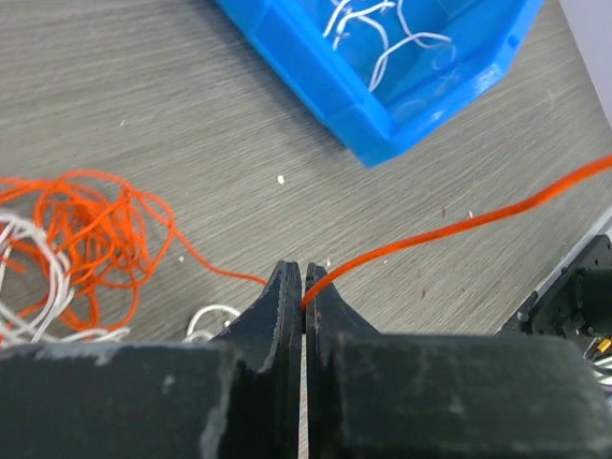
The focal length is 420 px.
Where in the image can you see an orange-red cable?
(472, 220)

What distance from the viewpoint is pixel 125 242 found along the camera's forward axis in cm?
19.9

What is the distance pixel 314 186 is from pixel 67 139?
0.144m

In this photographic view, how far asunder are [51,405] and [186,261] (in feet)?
0.658

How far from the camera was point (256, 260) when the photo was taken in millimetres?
248

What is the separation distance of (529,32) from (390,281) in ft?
1.243

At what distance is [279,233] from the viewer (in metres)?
0.260

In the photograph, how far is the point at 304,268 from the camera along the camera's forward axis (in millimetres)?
265

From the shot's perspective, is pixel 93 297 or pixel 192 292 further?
pixel 192 292

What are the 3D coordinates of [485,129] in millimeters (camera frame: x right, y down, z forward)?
(171, -96, 396)

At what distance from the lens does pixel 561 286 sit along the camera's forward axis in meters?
0.400

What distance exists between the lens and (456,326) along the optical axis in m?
0.328

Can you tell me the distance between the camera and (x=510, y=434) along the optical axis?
0.030 m

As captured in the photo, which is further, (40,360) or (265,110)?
(265,110)

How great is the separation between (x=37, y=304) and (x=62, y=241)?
0.031m

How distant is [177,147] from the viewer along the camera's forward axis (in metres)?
0.235

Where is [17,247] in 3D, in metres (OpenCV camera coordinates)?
(-0.124, 0.008, 0.182)

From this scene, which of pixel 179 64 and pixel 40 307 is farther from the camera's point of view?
pixel 179 64
